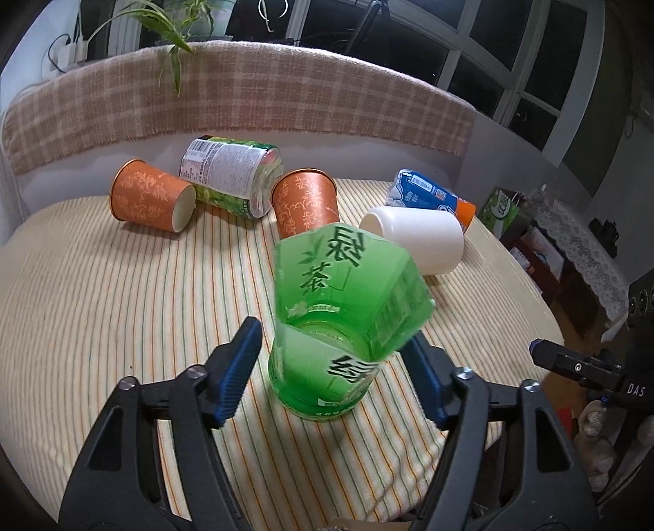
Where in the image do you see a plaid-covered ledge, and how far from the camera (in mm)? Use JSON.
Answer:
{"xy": [245, 94], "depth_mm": 277}

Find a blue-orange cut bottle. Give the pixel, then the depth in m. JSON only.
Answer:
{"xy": [433, 196], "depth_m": 0.315}

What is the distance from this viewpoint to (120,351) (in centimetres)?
13.6

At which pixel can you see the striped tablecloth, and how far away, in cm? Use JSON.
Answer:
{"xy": [123, 294], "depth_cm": 16.8}

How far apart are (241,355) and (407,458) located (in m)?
0.15

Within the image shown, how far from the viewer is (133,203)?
188 millimetres

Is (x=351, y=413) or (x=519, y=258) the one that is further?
(x=519, y=258)

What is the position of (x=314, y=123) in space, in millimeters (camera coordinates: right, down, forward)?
(-21, -209, 349)

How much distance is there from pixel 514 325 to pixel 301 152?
409 millimetres

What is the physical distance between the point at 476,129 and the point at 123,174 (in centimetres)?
66.0

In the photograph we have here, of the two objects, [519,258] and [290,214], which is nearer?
[290,214]

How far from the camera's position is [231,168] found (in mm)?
215

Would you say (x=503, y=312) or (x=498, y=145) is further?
(x=498, y=145)

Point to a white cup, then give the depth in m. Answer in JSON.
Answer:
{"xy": [417, 239], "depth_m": 0.220}

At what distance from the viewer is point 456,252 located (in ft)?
0.78

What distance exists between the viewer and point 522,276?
0.34m

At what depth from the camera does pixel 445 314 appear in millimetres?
244

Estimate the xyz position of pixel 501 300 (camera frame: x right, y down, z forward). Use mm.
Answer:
(238, 57, 284)

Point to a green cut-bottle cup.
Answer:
(339, 323)

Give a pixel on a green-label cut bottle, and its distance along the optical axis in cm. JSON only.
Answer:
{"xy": [231, 176], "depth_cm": 21.6}

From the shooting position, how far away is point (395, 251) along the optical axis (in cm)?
10.4

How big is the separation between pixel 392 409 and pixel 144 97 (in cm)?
44.2

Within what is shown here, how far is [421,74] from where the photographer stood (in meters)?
1.04
